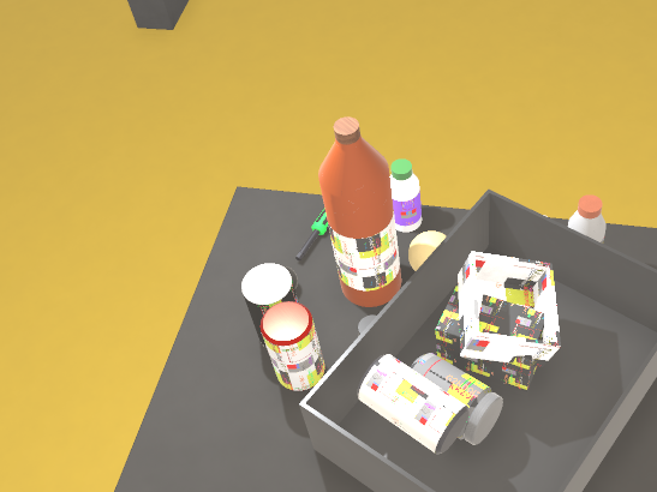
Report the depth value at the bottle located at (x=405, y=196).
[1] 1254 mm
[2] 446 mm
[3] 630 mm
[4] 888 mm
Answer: 1
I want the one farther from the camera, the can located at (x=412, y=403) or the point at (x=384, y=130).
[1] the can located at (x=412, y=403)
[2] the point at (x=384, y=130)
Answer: 2
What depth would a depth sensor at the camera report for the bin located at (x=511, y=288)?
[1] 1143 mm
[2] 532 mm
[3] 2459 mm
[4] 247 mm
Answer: 1
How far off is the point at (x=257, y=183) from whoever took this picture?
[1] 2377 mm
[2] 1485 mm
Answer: 1
